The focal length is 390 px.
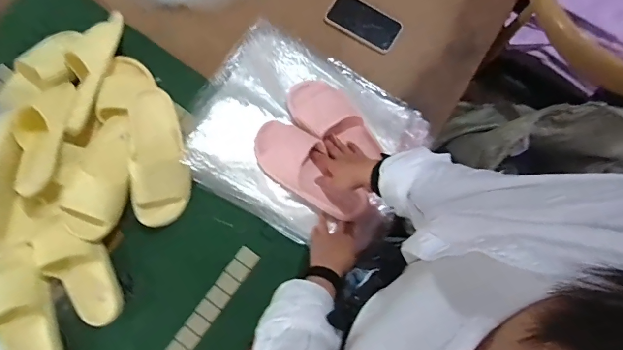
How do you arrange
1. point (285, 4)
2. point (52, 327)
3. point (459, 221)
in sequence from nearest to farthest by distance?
point (459, 221)
point (52, 327)
point (285, 4)

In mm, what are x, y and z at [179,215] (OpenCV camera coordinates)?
(-250, 76, 734)

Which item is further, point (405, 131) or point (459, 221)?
point (405, 131)

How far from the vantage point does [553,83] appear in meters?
0.96

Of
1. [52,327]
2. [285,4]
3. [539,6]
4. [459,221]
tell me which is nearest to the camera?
[459,221]

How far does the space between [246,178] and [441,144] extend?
461 mm

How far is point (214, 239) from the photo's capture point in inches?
29.04

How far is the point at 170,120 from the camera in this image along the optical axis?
732mm

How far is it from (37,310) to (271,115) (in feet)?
1.81

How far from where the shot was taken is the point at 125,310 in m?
0.72

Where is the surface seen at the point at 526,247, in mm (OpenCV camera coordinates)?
(147, 50, 264)

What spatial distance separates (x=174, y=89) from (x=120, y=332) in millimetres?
476

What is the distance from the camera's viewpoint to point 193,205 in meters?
0.74

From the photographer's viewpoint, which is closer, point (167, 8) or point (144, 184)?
point (144, 184)

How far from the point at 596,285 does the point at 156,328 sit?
71.1cm

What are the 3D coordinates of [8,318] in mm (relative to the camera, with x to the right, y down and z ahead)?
(-524, 249, 669)

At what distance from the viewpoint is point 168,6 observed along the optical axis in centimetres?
79.9

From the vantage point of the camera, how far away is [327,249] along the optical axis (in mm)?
630

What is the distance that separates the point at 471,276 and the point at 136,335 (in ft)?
2.11

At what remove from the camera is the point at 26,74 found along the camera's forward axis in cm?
77.8

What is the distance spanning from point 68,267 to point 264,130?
1.419 ft

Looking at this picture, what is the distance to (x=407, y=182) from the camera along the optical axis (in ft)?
1.72

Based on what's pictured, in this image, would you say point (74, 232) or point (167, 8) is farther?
point (167, 8)
